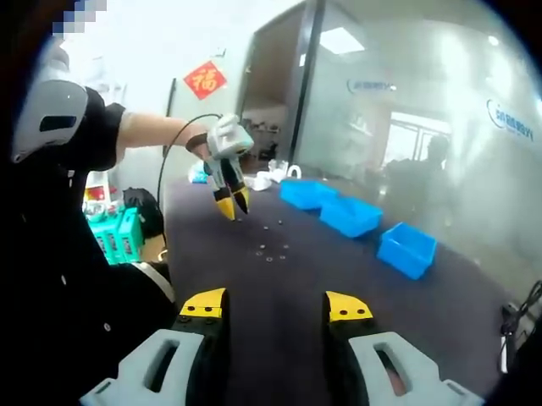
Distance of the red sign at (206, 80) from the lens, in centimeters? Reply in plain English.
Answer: Somewhere near 129.9 cm.
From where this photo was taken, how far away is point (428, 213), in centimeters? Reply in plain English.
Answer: About 48.0 cm.
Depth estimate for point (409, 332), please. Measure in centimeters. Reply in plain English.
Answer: Looks like 14.8 cm.
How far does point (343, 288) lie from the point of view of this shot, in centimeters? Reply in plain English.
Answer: About 23.6 cm from the camera.
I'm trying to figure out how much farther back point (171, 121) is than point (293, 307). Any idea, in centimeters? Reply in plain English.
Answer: Point (171, 121) is 8.9 cm farther back.
